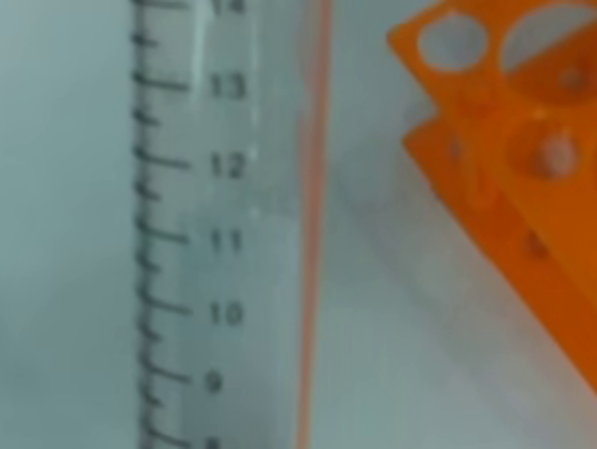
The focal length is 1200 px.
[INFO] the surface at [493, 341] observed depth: 32.6 centimetres
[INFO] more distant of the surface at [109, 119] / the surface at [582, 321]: The surface at [109, 119]
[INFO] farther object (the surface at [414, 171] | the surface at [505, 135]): The surface at [414, 171]
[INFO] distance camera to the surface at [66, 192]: 36.6 centimetres
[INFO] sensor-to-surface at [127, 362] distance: 33.9 centimetres
